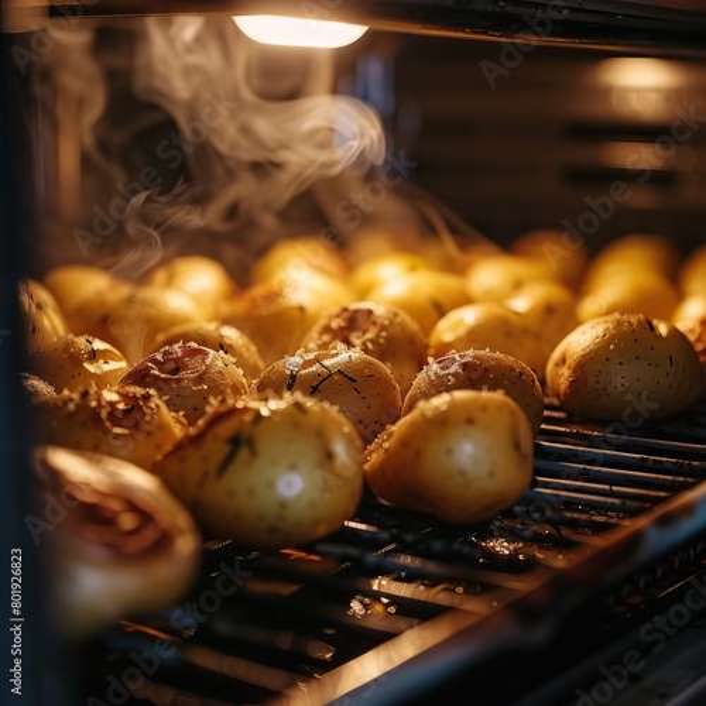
At what distance from the camera does the glowing bulb located at (298,31) appear in centimeters? Roughly is fine. Spell it out.
Answer:
seventy-five centimetres
Tell me the width of the potato located at (268,472) in the real world. Give it in centimeters. Roughly is fine. Spell it out.
Answer:
five centimetres
Depth estimate for the potato located at (268,472), please. Give it in centimeters. Roughly is fine. Spell it out.
Answer:
fifty-four centimetres
